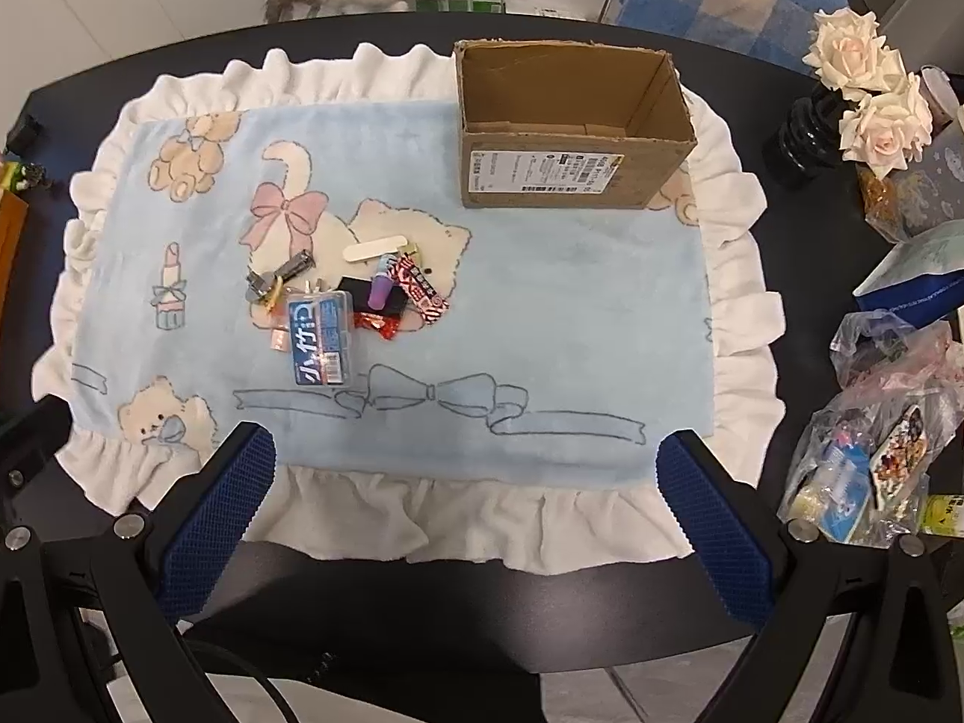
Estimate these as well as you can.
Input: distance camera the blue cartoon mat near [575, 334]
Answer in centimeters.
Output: 42.4 cm.
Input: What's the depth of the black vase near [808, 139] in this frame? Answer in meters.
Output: 0.401 m.
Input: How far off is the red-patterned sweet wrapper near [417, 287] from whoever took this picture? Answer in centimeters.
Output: 41.6 cm.
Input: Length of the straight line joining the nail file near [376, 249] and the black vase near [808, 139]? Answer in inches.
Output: 19.9 in.
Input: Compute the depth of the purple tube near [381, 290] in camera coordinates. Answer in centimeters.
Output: 40.7 cm.
